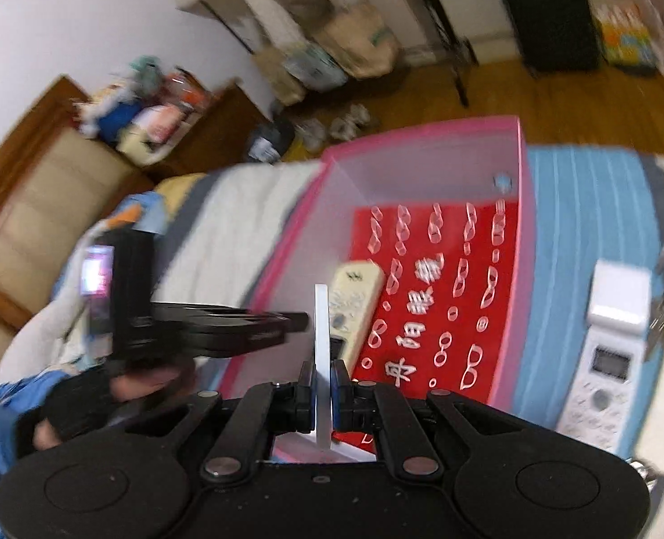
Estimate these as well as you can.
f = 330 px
(1) Compute the norm of the vector from the spot at column 374, row 325 to the blue blanket near column 569, row 252. I need it in cm.
Solution: roughly 19.9 centimetres
(2) Tell me the distance between the camera and the small screen near column 609, row 355. I need it in cm.
Solution: roughly 17.3 centimetres
(3) Which is the more faraway one, the blue blanket near column 569, row 252 or the spot at column 319, row 264?
Solution: the spot at column 319, row 264
(4) What's the spatial distance between the small screen near column 609, row 355 and the spot at column 239, row 213 in cm?
Solution: roughly 58.5 centimetres
(5) Depth of the spot at column 222, row 19 from the viewer in cm?
Solution: roughly 126.5 centimetres
(6) Is it more than 35 centimetres from the camera to the spot at column 74, row 98? Yes or no?
Solution: yes
(7) Tell me how far into the scene the spot at column 374, row 325 sits, measured from the camera. I need it in cm.
Solution: roughly 31.4 centimetres
